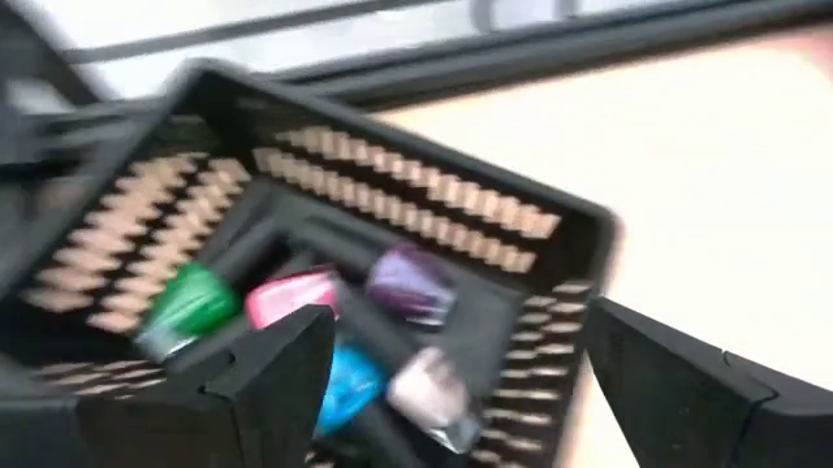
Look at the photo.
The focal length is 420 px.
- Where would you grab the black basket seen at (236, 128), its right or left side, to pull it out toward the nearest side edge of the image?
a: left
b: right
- a
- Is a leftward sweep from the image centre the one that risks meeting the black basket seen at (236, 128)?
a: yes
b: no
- a
